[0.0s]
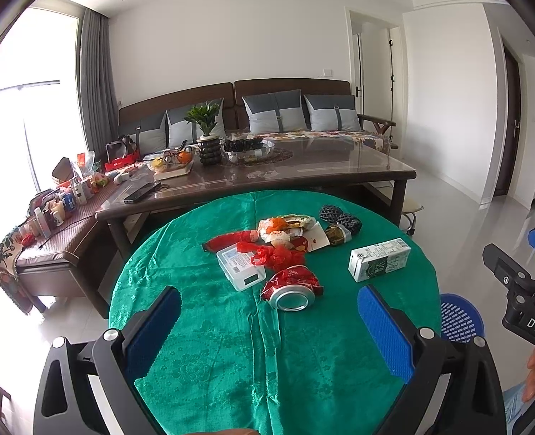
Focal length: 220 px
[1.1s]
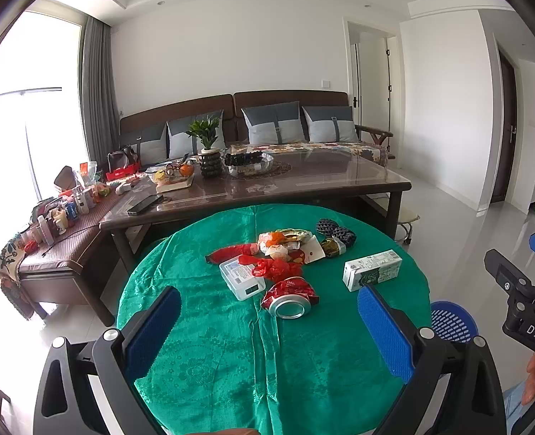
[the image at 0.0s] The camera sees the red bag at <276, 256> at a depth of 14.1 in.
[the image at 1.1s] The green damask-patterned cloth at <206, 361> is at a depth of 10.4 in.
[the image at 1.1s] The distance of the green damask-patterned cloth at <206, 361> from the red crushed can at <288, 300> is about 6.2 in.
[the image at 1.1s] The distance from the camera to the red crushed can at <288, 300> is 12.3 in.
